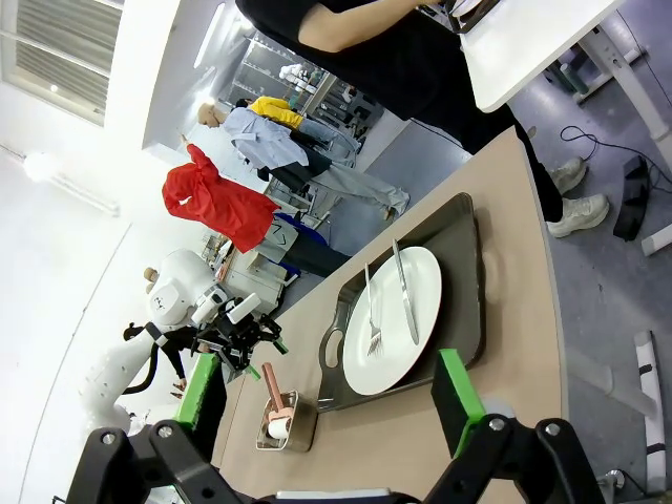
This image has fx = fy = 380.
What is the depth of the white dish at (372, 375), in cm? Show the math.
Real size: about 25.3 cm
Opposite edges: (357, 392), (428, 250)
Size in pixels = sqrt((428 - 357)^2 + (392 - 250)^2) = 159 px
Depth = focal length * real size / size in pixels = 380 * 25.3 / 159 = 60.5 cm
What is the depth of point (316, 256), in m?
2.723
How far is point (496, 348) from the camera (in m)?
0.413
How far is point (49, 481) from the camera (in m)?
2.909
